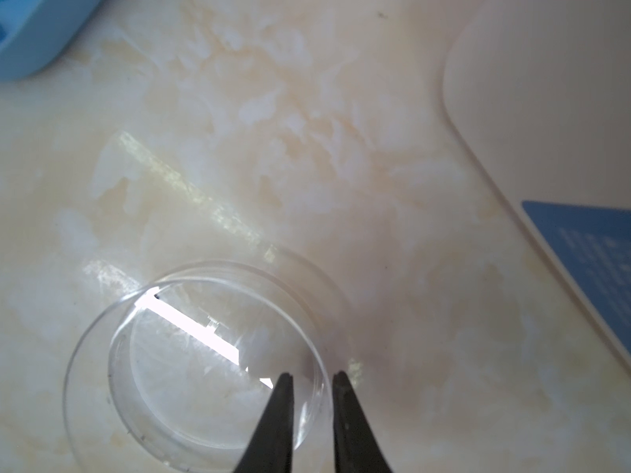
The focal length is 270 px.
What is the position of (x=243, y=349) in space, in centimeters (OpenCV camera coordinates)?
(-2.9, 4.2, 10.6)

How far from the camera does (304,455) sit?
0.113 meters

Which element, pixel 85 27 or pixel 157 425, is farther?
pixel 157 425

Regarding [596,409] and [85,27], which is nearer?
[85,27]

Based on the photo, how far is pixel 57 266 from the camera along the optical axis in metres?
0.098

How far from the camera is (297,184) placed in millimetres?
98

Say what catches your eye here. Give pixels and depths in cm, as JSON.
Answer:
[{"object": "blue card", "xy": [623, 287], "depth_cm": 6.8}]

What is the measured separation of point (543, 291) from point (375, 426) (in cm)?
8.6

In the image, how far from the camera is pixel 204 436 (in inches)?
4.34

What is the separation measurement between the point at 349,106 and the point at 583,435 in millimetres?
166

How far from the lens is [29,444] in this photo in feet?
0.352

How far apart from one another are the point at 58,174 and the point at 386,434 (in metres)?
0.160

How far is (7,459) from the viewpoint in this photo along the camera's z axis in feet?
0.353

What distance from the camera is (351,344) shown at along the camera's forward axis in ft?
0.353

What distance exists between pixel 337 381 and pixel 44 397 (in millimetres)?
119

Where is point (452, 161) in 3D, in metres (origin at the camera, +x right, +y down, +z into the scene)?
(0.051, -0.026, 0.099)

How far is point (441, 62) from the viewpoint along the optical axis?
3.72 inches
